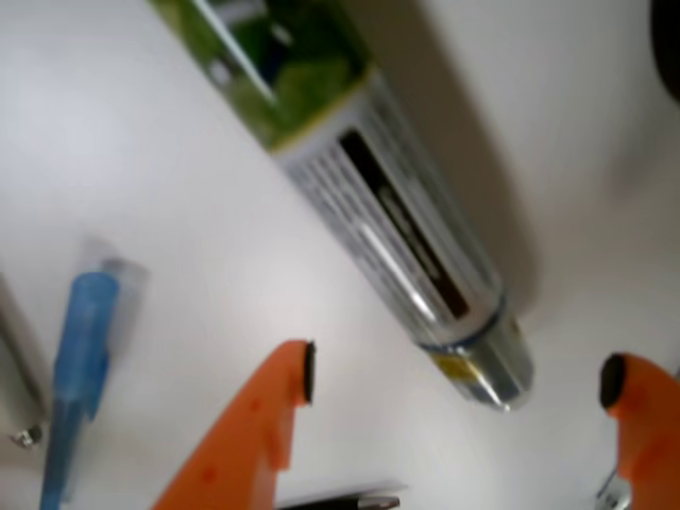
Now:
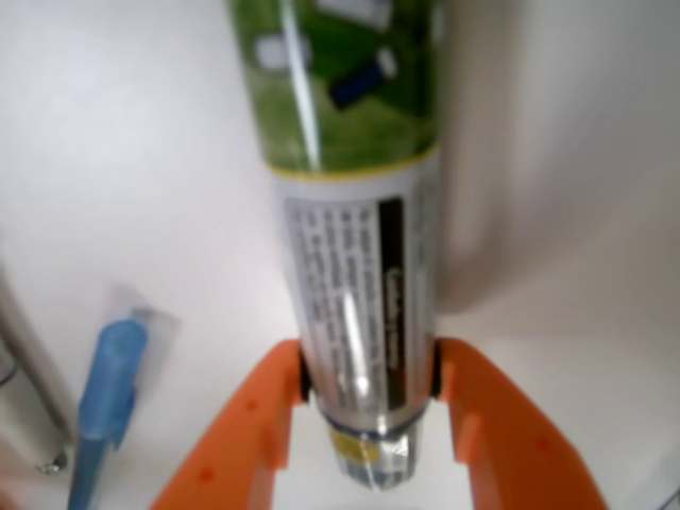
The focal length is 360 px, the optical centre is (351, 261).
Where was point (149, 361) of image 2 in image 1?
[121, 317]
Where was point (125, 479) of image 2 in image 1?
[101, 455]
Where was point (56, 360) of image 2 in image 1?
[30, 321]
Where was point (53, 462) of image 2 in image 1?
[27, 433]
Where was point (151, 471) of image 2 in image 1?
[127, 443]
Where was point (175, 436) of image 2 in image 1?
[150, 400]
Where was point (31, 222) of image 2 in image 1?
[7, 172]
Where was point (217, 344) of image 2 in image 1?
[186, 295]
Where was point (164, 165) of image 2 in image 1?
[129, 110]
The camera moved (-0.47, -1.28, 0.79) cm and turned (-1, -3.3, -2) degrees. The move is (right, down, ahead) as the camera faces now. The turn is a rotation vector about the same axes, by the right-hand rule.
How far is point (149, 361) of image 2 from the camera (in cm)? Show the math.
Same point in image 1: (121, 317)
Lens distortion: small
Without the rotation = (121, 317) rotated by (1, 3.3, 2) degrees = (148, 301)
Disparity in y = 301 − 361 = -60 px
Pixels from centre = 301 − 261 = 40 px
Depth = (focal length × move down − pixels from centre × move ahead) ÷ disparity = (360 × (-1.28) − 40 × 0.79) ÷ (-60) = (-460.8 − 31.6) ÷ (-60) = -492.4 ÷ (-60) = 8.2 cm
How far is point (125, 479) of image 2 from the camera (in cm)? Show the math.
Same point in image 1: (101, 455)
Lens distortion: small
Without the rotation = (101, 455) rotated by (1, 3.3, 2) degrees = (126, 432)
Disparity in y = 432 − 479 = -47 px
Pixels from centre = 432 − 261 = 171 px
Depth = (focal length × move down − pixels from centre × move ahead) ÷ disparity = (360 × (-1.28) − 171 × 0.79) ÷ (-47) = (-460.8 − 135.09) ÷ (-47) = -595.89 ÷ (-47) = 12.7 cm
